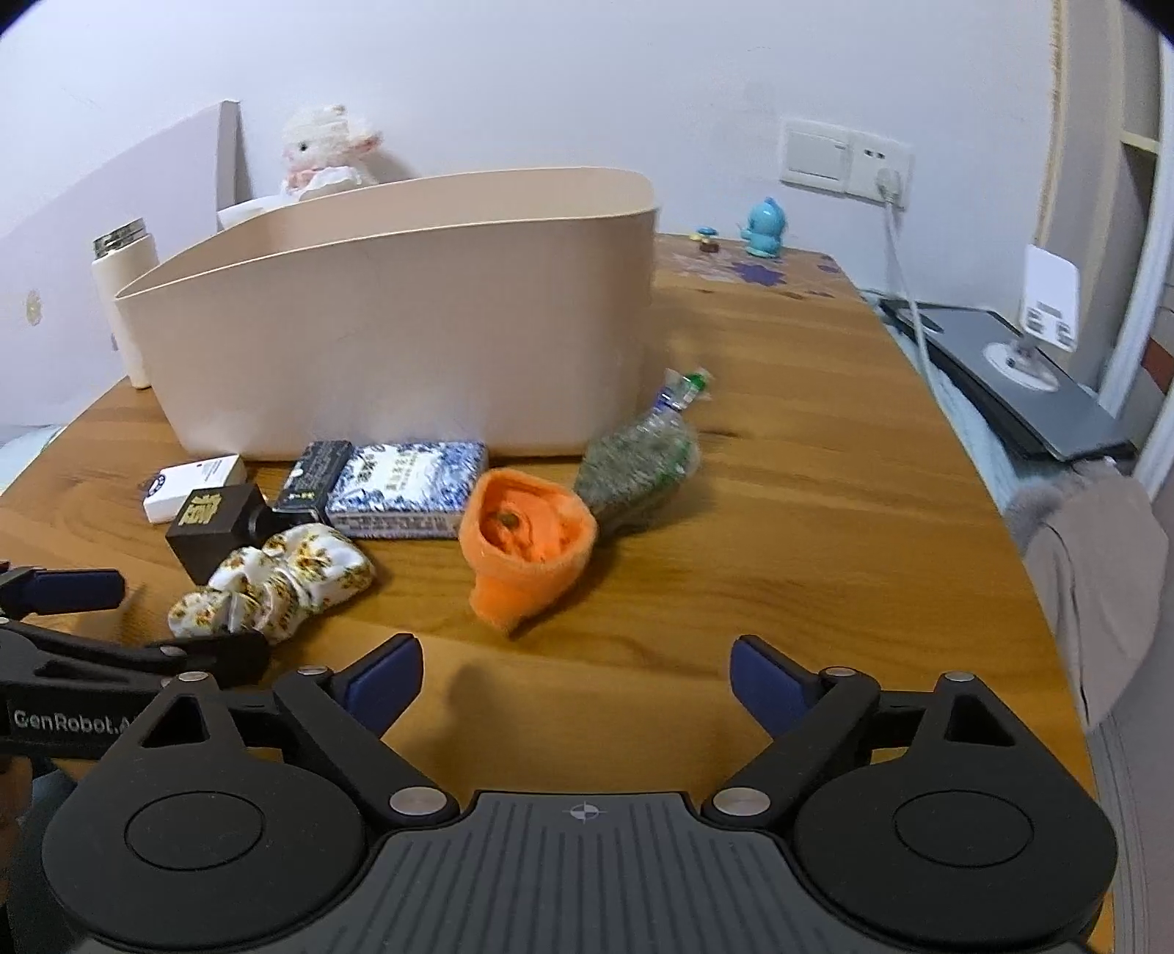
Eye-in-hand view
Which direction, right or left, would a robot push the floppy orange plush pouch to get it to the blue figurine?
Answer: right
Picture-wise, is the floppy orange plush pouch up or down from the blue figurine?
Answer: down
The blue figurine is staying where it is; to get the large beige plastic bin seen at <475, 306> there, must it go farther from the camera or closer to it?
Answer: farther
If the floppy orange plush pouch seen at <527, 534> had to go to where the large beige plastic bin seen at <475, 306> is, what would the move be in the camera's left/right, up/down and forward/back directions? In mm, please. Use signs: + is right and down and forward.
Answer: [-21, -88, -10]
